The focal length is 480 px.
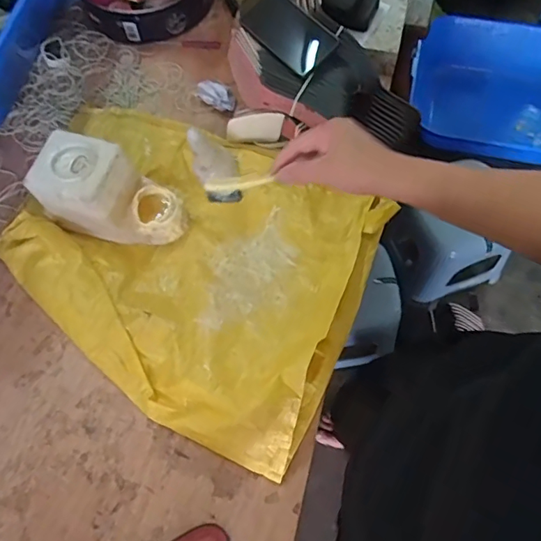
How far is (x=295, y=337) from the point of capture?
64.8 centimetres

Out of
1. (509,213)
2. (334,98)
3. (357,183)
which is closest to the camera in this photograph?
(509,213)

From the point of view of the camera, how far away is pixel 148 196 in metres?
0.735

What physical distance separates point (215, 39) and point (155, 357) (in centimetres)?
65.9

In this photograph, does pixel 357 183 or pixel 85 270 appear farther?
pixel 85 270

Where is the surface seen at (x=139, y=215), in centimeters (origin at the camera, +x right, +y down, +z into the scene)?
(-19.7, -8.4, 72.9)

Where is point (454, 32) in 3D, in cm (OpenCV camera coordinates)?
(61.4, -79.5, 161.4)

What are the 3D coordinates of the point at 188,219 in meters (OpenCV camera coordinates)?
(-0.132, -0.083, 0.780)

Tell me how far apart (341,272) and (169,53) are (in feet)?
1.849

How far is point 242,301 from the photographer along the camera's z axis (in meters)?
0.687

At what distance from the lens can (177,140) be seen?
0.800 meters

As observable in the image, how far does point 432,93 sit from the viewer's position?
1693mm

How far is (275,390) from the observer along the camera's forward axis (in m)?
0.592

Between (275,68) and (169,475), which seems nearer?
(169,475)

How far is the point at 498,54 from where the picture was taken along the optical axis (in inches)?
64.65

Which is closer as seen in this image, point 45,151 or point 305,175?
point 305,175

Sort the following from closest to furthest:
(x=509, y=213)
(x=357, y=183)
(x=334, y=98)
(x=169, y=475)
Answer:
1. (x=509, y=213)
2. (x=357, y=183)
3. (x=169, y=475)
4. (x=334, y=98)

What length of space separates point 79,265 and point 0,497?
0.324 metres

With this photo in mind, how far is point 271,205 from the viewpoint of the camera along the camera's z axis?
2.516 feet

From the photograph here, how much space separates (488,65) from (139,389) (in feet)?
5.320

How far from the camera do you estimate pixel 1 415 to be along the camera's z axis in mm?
671

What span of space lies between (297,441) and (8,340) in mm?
449

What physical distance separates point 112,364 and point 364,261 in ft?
1.297
